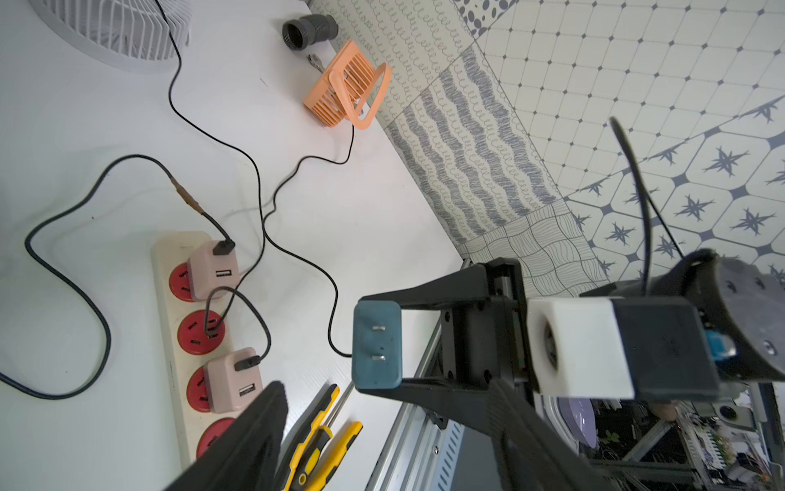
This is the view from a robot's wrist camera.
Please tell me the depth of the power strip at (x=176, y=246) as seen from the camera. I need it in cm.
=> 25.4 centimetres
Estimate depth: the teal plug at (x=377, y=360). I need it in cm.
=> 14.8 centimetres
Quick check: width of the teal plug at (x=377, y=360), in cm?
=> 2.6 centimetres
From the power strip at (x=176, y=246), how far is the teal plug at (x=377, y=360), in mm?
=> 224 millimetres
